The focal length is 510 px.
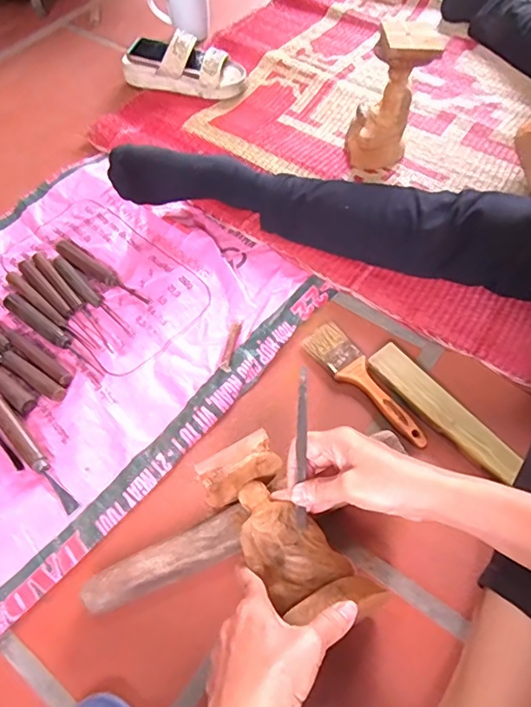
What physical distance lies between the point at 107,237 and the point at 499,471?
58.1cm

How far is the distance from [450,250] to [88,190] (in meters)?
0.535

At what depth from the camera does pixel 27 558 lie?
505 mm

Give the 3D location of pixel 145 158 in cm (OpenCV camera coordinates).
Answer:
(-15.1, -24.5, 64.4)

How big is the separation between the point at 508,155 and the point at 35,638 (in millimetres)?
865

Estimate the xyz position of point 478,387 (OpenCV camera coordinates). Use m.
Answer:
(0.245, 0.039, 0.590)

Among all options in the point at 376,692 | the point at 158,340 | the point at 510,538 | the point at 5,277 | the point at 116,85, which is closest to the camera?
the point at 510,538

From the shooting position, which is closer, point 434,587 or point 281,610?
point 281,610

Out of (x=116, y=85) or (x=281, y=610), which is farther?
(x=116, y=85)

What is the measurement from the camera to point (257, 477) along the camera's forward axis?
491mm

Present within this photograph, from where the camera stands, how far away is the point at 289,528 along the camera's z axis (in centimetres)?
44.1

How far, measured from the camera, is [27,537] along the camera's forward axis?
1.700 feet

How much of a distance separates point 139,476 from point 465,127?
0.718 metres

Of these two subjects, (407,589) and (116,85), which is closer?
(407,589)

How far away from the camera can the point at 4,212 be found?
2.550 ft

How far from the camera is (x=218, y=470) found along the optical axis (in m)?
0.464

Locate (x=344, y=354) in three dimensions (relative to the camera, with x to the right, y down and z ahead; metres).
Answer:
(0.093, 0.002, 0.606)

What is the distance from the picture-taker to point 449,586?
1.563 feet

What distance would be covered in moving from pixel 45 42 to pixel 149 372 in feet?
2.720

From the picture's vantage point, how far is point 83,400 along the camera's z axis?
59.6 centimetres

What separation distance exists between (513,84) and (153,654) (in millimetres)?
991

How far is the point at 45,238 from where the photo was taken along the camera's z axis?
2.421 ft

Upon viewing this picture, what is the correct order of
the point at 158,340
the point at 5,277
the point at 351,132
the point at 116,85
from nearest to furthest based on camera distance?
the point at 158,340
the point at 5,277
the point at 351,132
the point at 116,85
